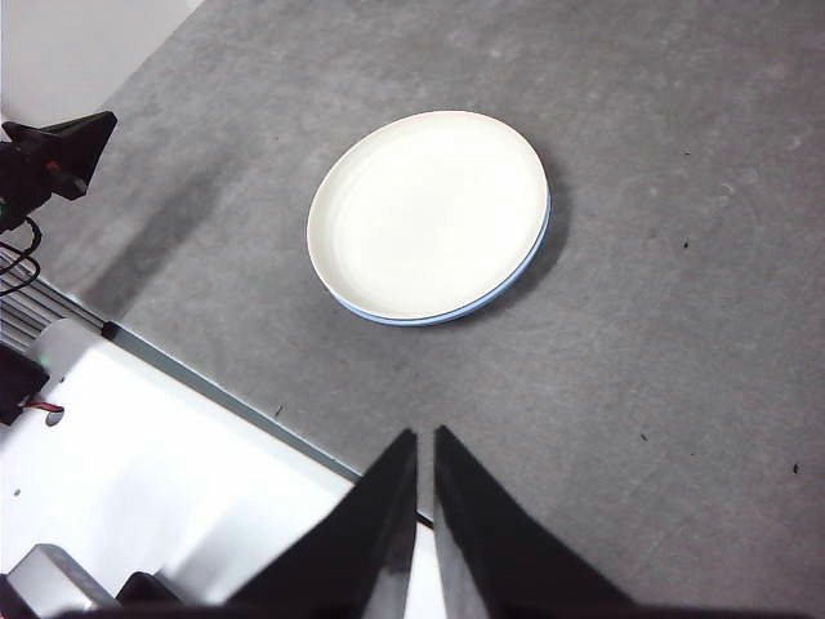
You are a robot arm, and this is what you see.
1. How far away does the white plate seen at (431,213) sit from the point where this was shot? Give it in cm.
50.0
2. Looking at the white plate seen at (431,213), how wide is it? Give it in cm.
20.3
